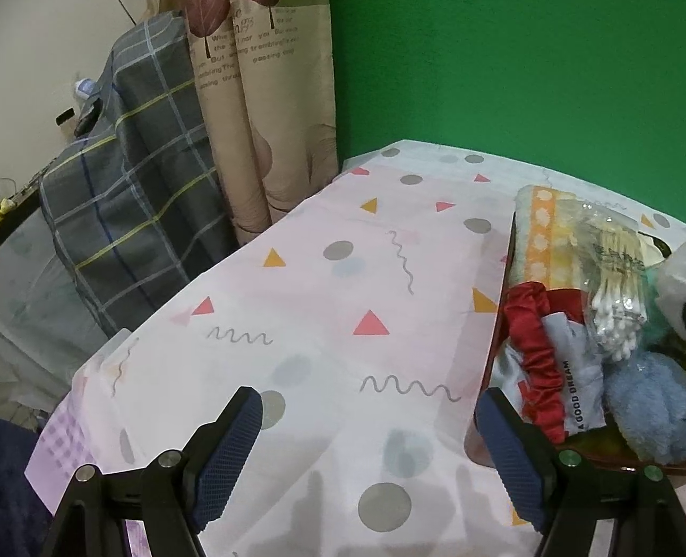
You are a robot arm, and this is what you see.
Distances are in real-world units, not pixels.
how far the spot at 478,141 from the spot at 377,171
A rough figure will do. Answer: approx. 18 cm
How far is the spot at 515,467 from the spot at 323,44? A rough figure will do. Answer: approx. 61 cm
From the camera, how far is the spot at 323,44? A rough figure will do. Answer: approx. 46 cm
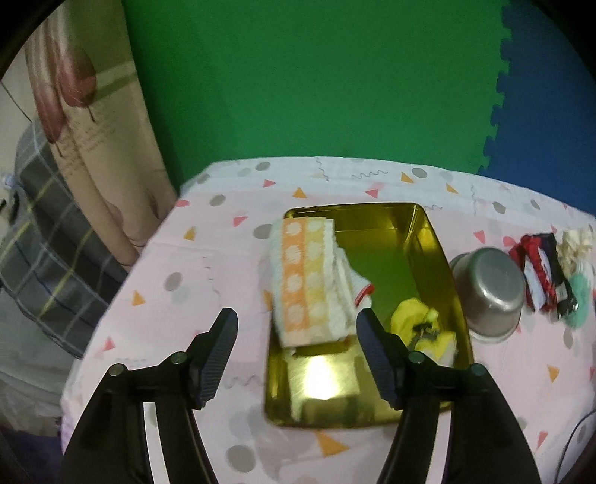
how far the spot at 253,65 from the spot at 285,148
A rough figure will do. Answer: approx. 20 cm
How far is the spot at 284,110 from the spot at 159,263? A rough figure will do. Answer: approx. 36 cm
From the camera, how far is the spot at 159,263? A rough figure will do. Answer: approx. 32 cm
